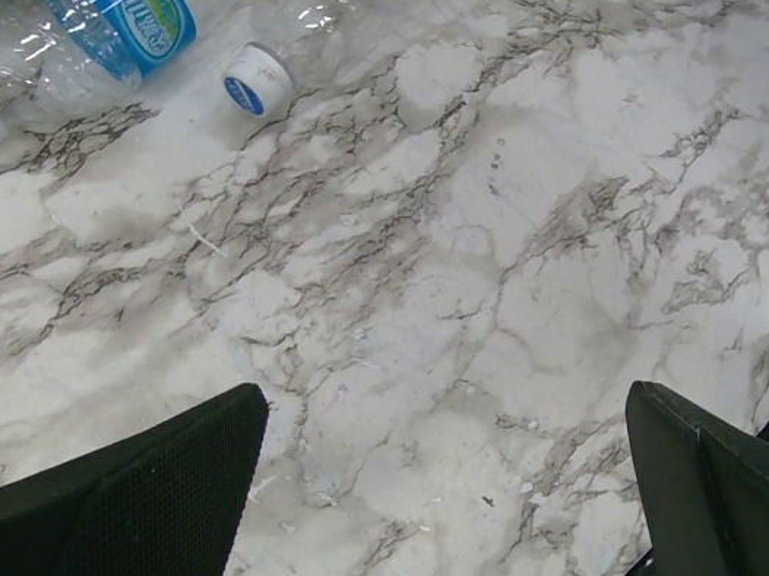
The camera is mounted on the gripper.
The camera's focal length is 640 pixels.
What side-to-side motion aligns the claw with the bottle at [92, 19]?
6.5in left

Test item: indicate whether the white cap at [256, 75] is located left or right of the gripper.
left

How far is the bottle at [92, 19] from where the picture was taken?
11.2in

